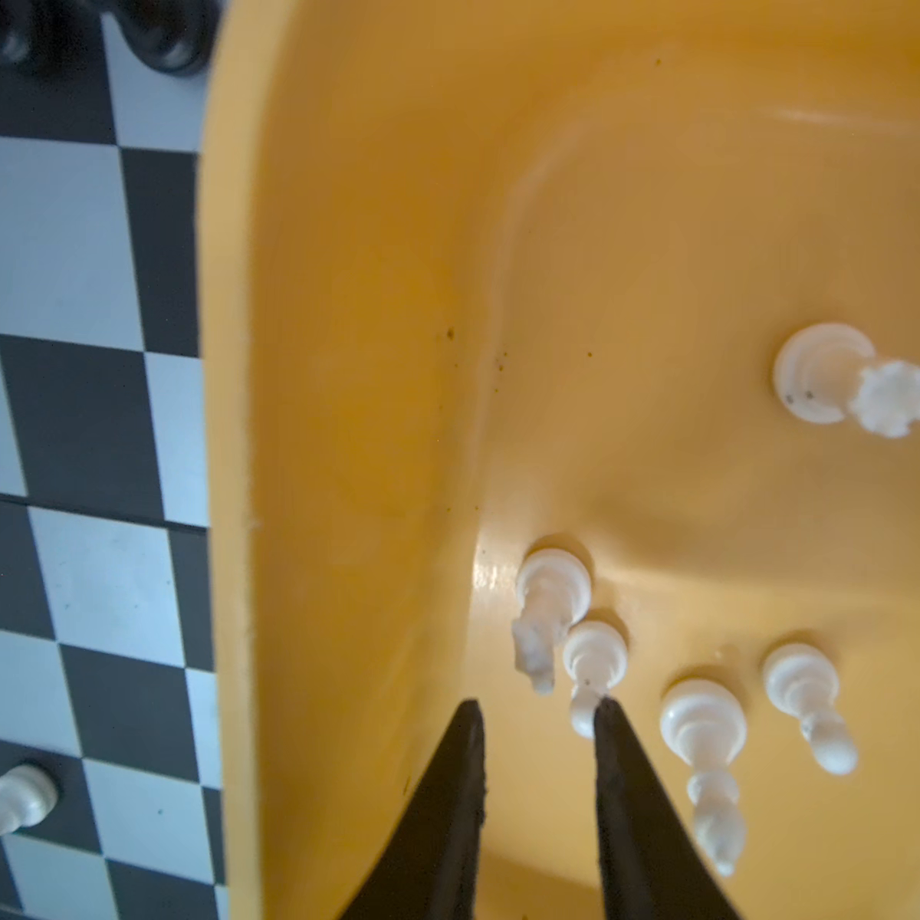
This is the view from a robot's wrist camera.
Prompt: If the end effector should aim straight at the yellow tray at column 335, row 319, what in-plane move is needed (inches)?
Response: 0.9 in left and 2.8 in up.

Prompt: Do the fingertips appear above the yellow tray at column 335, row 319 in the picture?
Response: No.

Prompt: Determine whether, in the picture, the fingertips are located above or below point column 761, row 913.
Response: Above.

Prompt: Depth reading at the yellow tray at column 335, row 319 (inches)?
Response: 2.5 in.

